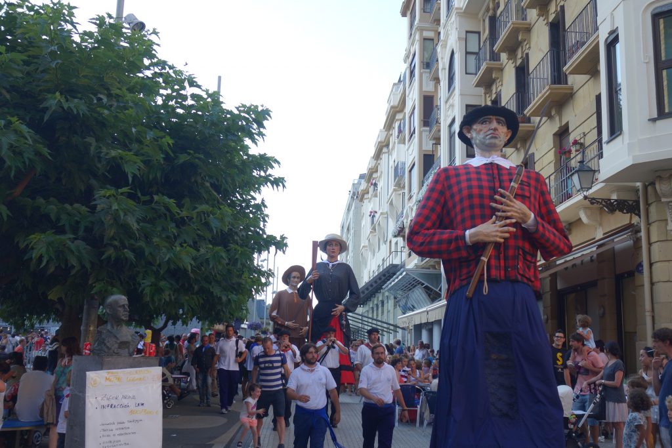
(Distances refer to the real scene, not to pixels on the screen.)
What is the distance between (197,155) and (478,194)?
818 centimetres

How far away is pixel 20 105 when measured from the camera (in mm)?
9359

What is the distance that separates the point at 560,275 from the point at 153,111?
1352 centimetres

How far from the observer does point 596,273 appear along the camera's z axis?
1747cm

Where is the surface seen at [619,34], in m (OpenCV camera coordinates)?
(5.78, -3.86, 14.41)

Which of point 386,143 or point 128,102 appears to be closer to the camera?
point 128,102

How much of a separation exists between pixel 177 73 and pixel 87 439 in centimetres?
745

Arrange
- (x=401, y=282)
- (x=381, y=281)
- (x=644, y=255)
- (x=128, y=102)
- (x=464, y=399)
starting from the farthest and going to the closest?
(x=381, y=281) → (x=401, y=282) → (x=644, y=255) → (x=128, y=102) → (x=464, y=399)

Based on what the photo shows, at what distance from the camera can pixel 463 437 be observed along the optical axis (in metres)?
3.15

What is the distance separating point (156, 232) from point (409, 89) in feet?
117

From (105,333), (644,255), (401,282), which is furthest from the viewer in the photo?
(401,282)

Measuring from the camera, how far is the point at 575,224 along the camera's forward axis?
61.8 feet

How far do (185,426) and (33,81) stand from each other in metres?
7.06

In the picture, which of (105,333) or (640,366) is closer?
(105,333)

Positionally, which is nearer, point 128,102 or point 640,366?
point 128,102

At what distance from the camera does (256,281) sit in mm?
13961

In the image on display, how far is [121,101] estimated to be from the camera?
9.83m

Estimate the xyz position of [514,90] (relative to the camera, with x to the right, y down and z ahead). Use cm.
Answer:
(599, -448, 2369)

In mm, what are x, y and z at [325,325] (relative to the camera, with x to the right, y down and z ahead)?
(-138, 1382, 9609)

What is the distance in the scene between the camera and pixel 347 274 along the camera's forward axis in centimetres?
935

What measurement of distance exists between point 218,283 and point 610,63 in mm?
9551

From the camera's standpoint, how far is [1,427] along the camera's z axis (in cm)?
922

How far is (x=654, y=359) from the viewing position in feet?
32.3
